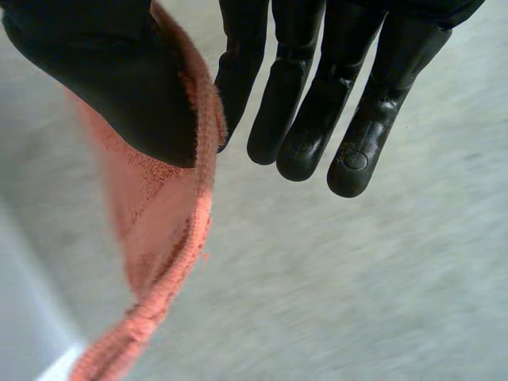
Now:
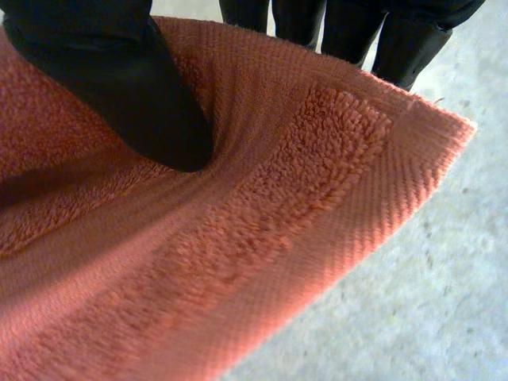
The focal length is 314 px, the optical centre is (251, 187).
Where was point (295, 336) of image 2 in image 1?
[335, 281]
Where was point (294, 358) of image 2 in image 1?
[335, 303]
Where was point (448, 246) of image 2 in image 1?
[494, 178]
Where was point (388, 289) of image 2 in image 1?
[432, 226]
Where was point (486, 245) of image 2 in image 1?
out of view
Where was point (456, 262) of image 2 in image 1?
[503, 195]
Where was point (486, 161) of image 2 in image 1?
out of view
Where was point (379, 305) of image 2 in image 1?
[423, 244]
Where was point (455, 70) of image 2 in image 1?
out of view
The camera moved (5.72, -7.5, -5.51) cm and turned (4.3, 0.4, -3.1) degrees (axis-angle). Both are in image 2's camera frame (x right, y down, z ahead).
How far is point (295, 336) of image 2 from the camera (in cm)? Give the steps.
Match in image 1: (335, 281)
Lens distortion: small
With the camera's turn undone = (335, 281) rotated by (-4.3, -0.4, 3.1) degrees = (329, 312)
Parallax in x = 329 - 295 = 34 px
Pixels from centre = 329 - 251 = 78 px
Depth = (focal length * move right - pixels from centre * move ahead) / parallax = (314 * 5.72 - 78 * (-5.51)) / 34 = (1796.08 - (-429.78)) / 34 = 2225.86 / 34 = 65.5 cm
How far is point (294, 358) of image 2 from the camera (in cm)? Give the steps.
Match in image 1: (335, 303)
Lens distortion: small
With the camera's turn undone = (335, 303) rotated by (-4.3, -0.4, 3.1) degrees = (328, 335)
Parallax in x = 328 - 294 = 34 px
Pixels from centre = 328 - 251 = 77 px
Depth = (focal length * move right - pixels from centre * move ahead) / parallax = (314 * 5.72 - 77 * (-5.51)) / 34 = (1796.08 - (-424.27)) / 34 = 2220.35 / 34 = 65.3 cm
